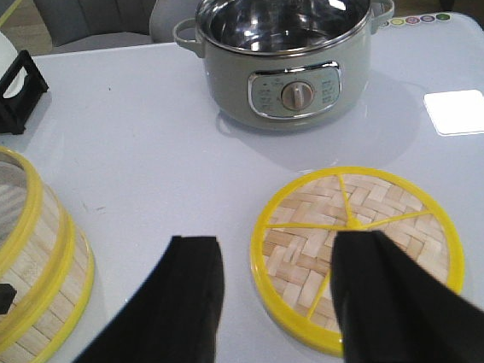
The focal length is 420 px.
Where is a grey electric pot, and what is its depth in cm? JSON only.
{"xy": [295, 56], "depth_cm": 50.2}
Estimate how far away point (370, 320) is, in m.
0.079
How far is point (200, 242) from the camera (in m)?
0.102
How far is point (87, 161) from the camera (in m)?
0.604
